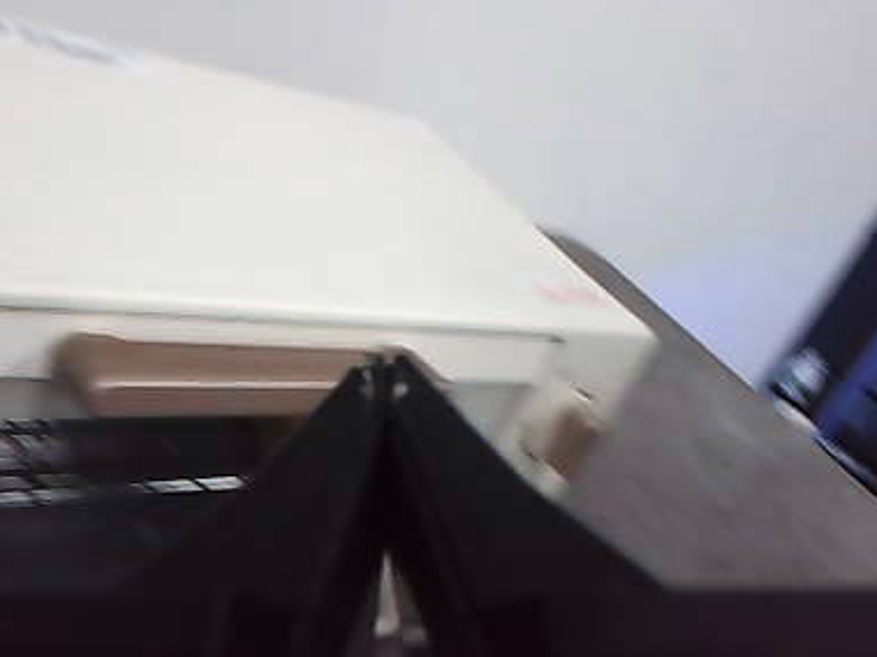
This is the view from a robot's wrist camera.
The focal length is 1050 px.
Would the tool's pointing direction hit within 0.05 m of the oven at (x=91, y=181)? no
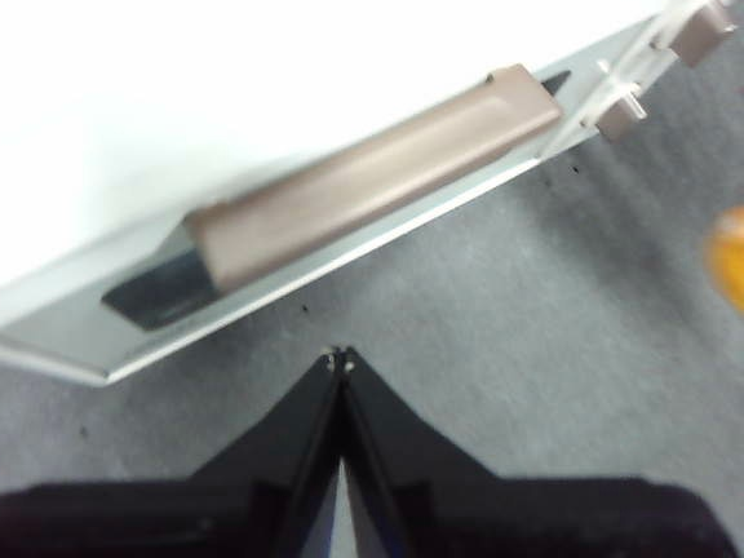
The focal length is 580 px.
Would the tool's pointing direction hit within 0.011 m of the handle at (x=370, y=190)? no
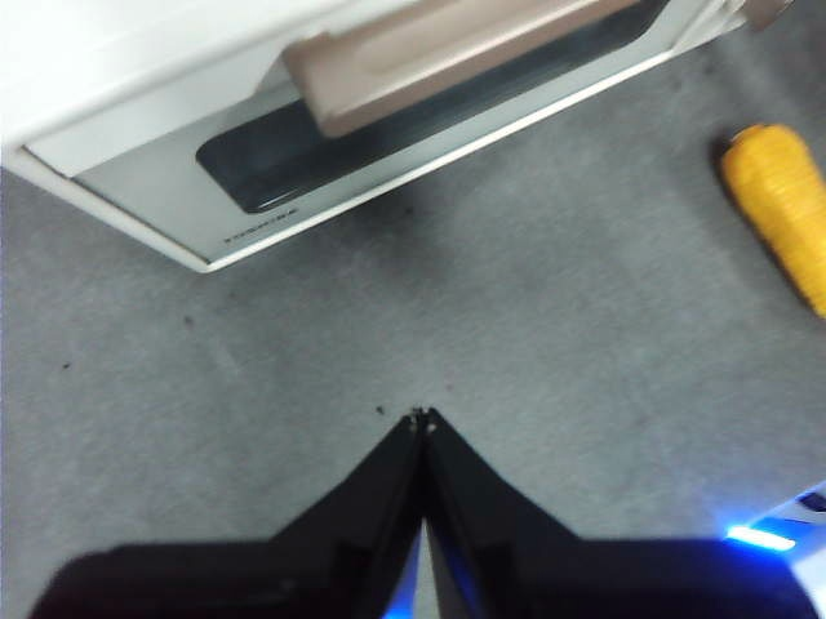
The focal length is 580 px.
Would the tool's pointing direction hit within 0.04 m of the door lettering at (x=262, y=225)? no
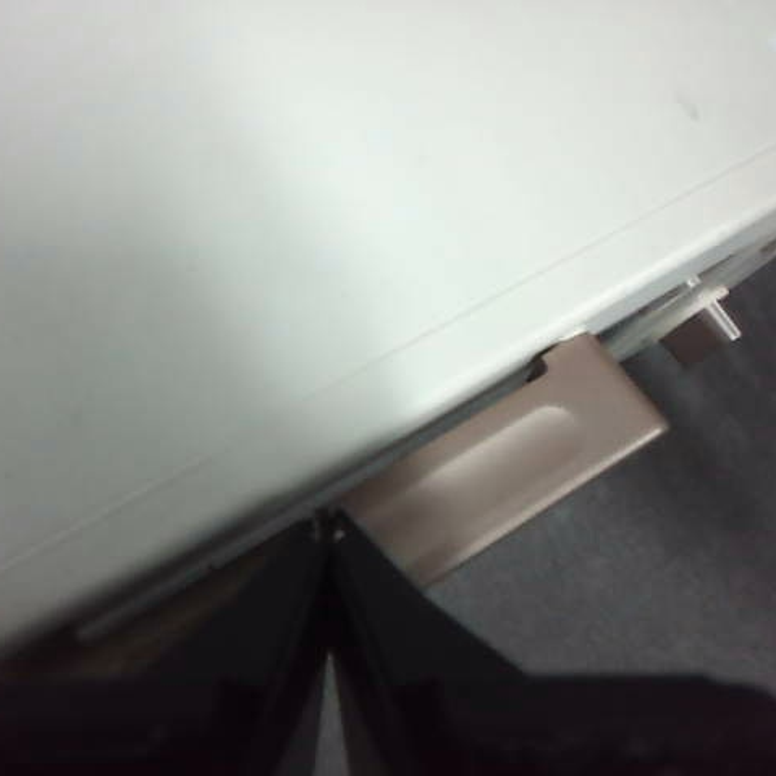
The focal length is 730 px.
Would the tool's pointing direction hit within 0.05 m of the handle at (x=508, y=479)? yes
